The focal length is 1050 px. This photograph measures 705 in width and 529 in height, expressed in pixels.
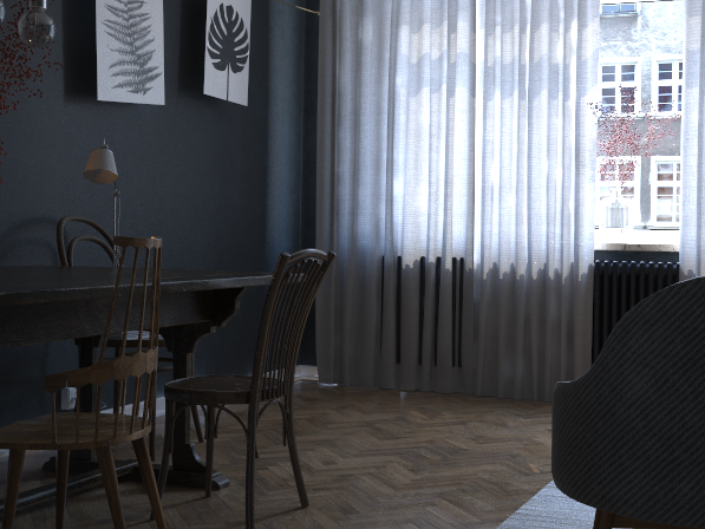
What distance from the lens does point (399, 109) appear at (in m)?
5.81

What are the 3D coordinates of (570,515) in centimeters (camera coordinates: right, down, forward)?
(68, 78, 322)

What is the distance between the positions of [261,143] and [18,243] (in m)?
1.91

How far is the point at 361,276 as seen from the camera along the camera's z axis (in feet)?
19.4

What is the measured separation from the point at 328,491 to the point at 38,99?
6.44 feet

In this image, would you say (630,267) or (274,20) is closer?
(630,267)

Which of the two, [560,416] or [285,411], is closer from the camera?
[560,416]

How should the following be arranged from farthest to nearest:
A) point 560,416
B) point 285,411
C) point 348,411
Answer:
point 348,411, point 285,411, point 560,416

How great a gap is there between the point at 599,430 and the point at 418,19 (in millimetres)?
4109

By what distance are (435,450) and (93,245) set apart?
1.70 meters

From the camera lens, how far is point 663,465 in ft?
6.06

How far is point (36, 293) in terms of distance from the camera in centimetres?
246

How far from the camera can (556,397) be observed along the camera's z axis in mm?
2097

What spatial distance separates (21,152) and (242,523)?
1.84 meters

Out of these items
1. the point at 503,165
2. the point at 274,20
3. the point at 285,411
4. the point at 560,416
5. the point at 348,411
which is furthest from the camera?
the point at 274,20

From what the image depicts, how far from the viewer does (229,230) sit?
18.2ft

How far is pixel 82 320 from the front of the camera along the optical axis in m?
2.99

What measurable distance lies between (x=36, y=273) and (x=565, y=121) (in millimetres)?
2951

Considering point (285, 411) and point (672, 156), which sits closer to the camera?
point (285, 411)

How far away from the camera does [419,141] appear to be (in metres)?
5.74

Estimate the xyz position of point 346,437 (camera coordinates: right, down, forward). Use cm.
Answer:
(-2, 73, 447)

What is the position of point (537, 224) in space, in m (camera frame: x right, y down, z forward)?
(0.97, -0.21, 5.42)

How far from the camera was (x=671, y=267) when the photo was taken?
518cm
